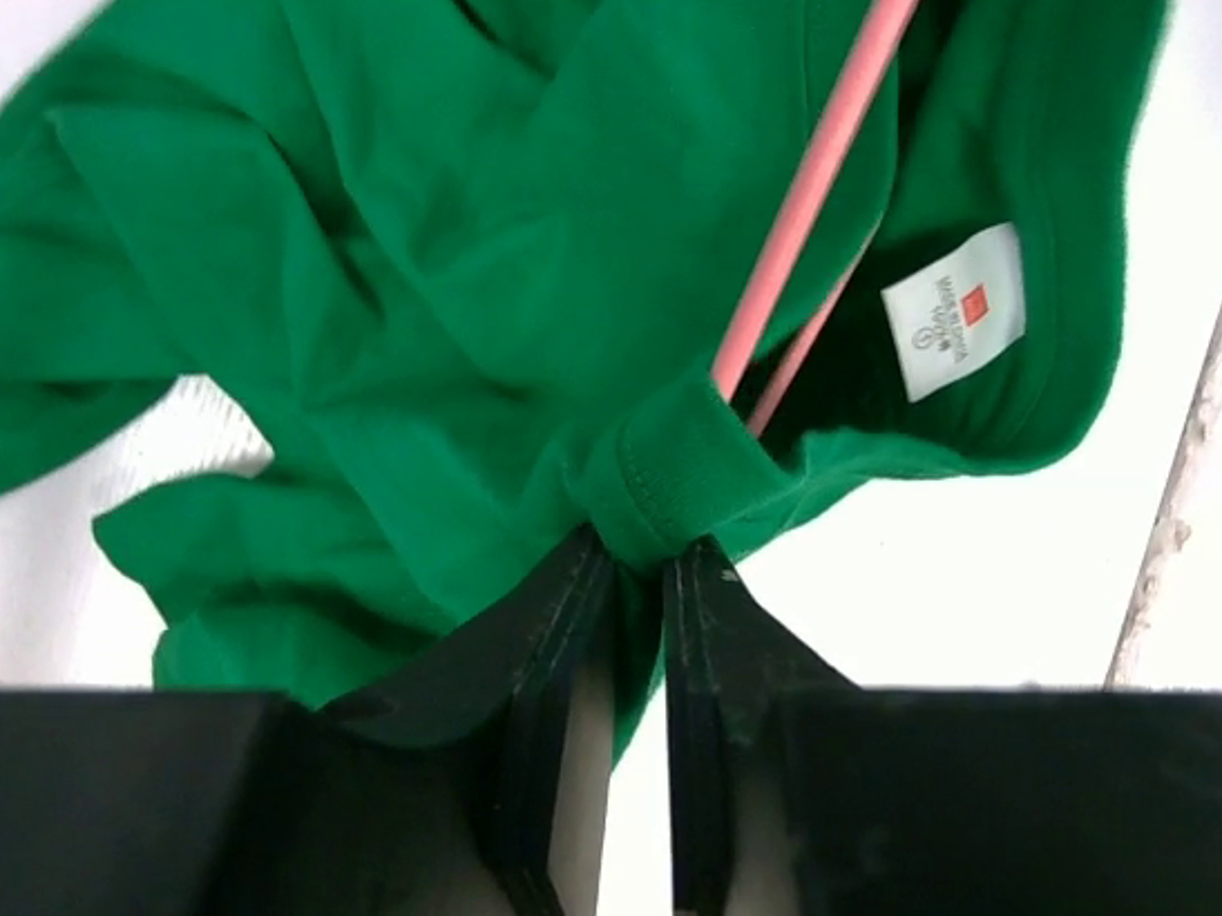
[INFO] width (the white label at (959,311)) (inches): 1
